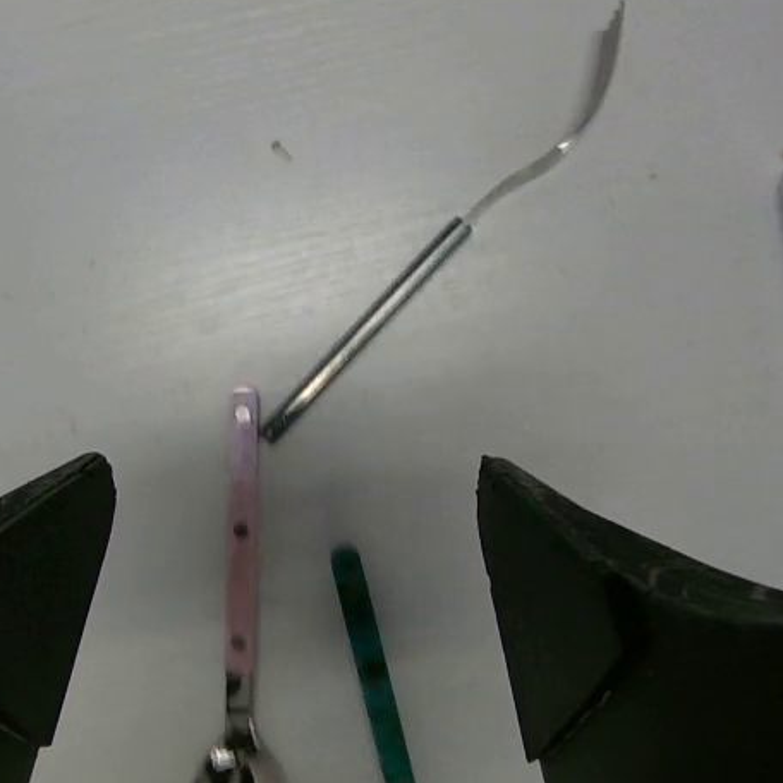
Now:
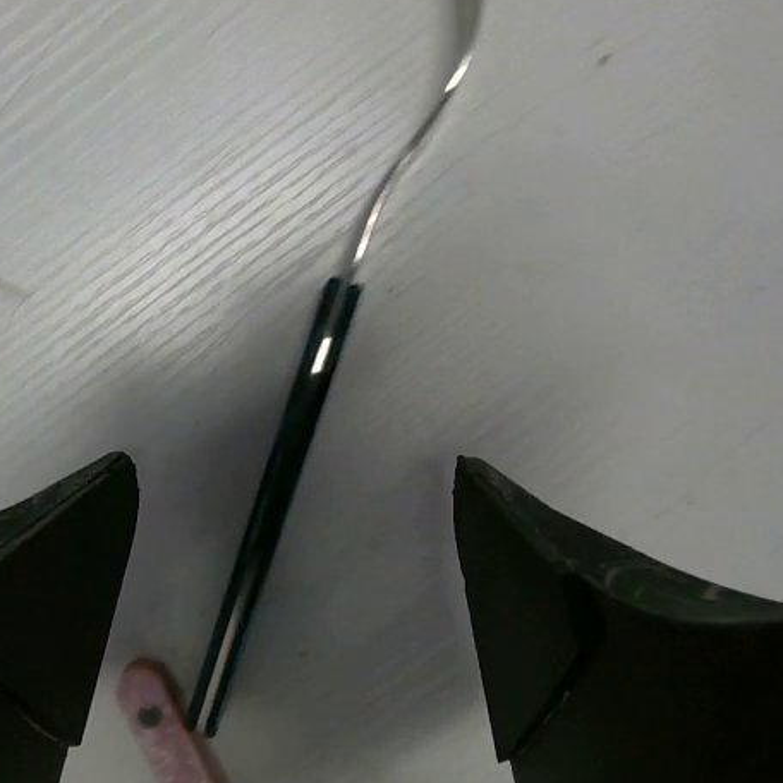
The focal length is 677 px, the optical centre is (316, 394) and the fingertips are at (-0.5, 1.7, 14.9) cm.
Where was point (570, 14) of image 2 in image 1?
[643, 143]
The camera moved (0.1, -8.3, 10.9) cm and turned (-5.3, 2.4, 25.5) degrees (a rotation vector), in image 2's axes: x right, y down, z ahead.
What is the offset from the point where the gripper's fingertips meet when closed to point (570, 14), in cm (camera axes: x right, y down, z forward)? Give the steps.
In image 1: (643, 143)
Lens distortion: small
Corrected for the turn = (643, 143) rotated by (5.3, -2.4, -25.5) degrees = (467, -41)
Parallax in x = 467 - 570 = -103 px
Pixels from centre = 467 - 316 = 151 px
Depth = (focal length * move right - pixels from centre * move ahead) / parallax = (677 * 0.1 - 151 * 10.9) / (-103) = (67.7 - 1645.9) / (-103) = -1578.2 / (-103) = 15.3 cm
Right of the camera = (x - centre x) * depth / focal length = (570 - 316) * 15.3 / 677 = 5.7 cm
Down from the camera = (y - centre y) * depth / focal length = (14 - 394) * 15.3 / 677 = -8.6 cm
Offset = (right, down, depth) - fingertips = (5.7, -8.6, 15.3) - (-0.5, 1.7, 14.9) = (6.2, -10.3, 0.4) cm
Between the fingers? no
